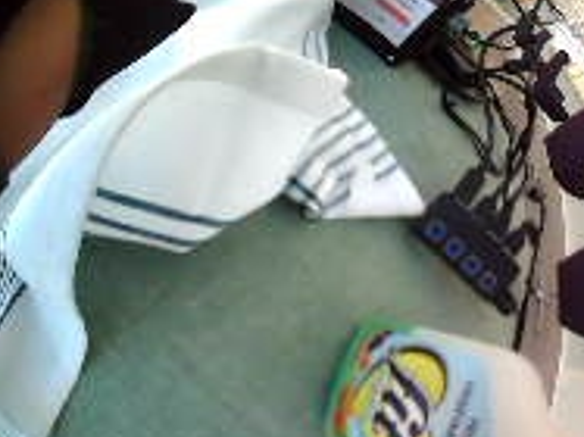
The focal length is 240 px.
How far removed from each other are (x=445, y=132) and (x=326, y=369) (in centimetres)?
23.9

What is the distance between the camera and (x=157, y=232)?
91mm

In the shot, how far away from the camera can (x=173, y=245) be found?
0.315ft

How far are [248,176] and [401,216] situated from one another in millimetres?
121

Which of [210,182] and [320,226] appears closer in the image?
[210,182]

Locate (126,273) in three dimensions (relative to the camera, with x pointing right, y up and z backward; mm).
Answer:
(-91, -26, -111)

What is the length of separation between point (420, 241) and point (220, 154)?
0.491 feet

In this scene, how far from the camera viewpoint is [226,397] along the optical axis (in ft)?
0.341

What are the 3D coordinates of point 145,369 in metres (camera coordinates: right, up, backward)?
(-0.083, -0.078, -0.099)

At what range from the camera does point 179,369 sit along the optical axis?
10.3cm

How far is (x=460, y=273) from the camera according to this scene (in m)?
0.145

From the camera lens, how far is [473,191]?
155 mm

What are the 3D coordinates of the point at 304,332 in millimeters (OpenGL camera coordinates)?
(7, -64, -124)

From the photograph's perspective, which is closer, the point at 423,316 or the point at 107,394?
the point at 107,394

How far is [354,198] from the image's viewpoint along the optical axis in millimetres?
140

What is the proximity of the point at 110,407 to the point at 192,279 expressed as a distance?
0.096 metres

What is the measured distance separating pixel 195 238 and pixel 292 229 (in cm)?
5.9

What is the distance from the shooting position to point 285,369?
0.380 ft

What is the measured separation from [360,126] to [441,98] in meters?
0.168

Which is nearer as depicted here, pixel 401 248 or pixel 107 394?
pixel 107 394

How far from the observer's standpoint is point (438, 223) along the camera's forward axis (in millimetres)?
147
